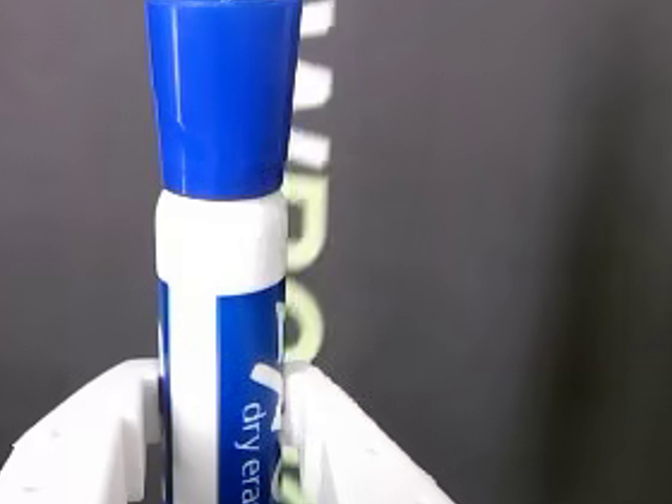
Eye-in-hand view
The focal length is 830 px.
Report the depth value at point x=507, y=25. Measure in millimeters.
It's about 239 millimeters away.
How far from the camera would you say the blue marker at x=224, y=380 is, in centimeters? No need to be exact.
13 centimeters or so.
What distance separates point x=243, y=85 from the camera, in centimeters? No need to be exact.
The depth is 12 centimeters.
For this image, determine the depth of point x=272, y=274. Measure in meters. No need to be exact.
About 0.13 meters.
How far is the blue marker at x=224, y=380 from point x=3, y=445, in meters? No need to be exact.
About 0.28 meters.
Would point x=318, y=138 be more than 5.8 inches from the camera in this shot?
yes
